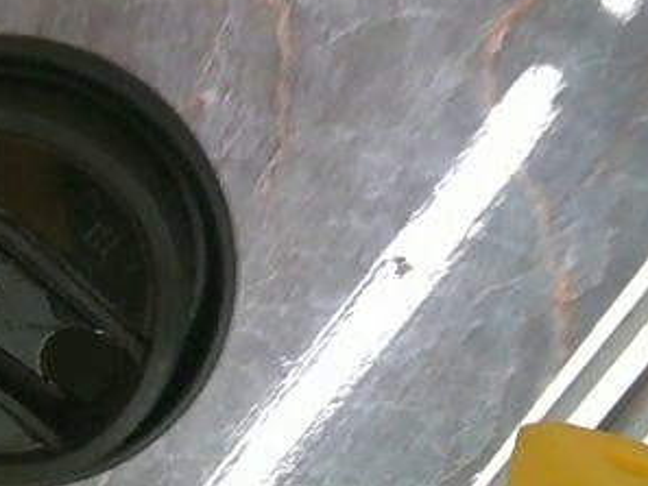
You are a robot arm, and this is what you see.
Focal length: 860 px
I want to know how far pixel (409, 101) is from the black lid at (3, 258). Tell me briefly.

Best guess: 142 millimetres.

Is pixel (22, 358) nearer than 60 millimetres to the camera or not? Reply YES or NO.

NO.

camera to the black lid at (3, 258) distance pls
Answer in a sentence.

I'd estimate 145 millimetres.

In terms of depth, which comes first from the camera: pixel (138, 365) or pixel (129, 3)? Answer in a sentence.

Pixel (138, 365) is closer to the camera.

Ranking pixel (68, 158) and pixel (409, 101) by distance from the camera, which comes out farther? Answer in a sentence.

It's pixel (409, 101).

